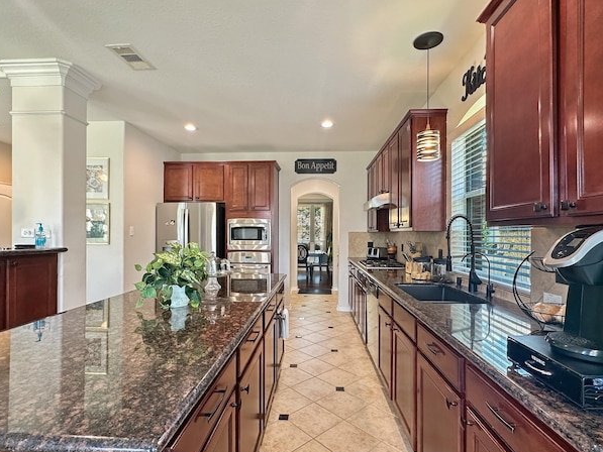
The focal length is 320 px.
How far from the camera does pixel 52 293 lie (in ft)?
8.82

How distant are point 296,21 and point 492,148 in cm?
148

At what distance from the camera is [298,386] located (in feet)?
9.29

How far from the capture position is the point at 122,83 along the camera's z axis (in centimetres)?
305

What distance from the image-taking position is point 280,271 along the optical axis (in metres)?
5.63

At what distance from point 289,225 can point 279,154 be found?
1282 mm

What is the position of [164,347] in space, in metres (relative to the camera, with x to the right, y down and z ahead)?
(-0.46, 0.41, 1.06)

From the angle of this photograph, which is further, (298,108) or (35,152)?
(298,108)

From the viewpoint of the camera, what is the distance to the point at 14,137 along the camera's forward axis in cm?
279

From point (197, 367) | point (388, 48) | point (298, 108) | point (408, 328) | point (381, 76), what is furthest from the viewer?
point (298, 108)

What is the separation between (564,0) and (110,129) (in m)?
4.55

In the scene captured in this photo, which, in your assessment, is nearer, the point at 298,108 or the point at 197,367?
the point at 197,367

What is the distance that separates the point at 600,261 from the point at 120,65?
3.33 meters

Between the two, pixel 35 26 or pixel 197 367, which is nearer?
pixel 197 367

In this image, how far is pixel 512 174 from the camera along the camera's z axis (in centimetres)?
143

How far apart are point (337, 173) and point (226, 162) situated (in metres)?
1.94

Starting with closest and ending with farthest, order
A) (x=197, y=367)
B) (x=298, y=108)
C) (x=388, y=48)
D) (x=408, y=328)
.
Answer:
(x=197, y=367) → (x=408, y=328) → (x=388, y=48) → (x=298, y=108)

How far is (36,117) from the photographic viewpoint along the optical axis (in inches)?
110

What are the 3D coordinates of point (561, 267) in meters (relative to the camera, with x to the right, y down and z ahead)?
(0.73, 0.12, 0.92)

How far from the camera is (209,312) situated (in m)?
1.54

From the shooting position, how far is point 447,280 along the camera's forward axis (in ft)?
9.01

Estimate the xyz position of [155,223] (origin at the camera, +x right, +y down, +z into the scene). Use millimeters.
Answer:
(-2307, -41, 5006)

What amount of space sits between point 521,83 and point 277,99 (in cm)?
250
